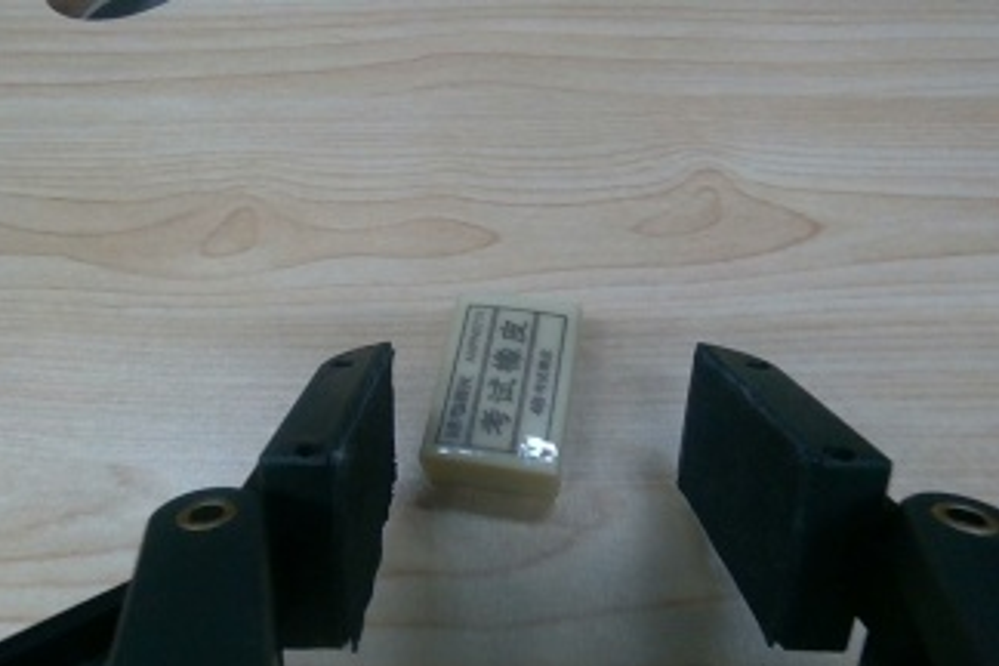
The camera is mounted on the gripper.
Do you know how wide the small labelled eraser at (494, 430) is, in cm? Return JSON.

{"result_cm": 2.0}

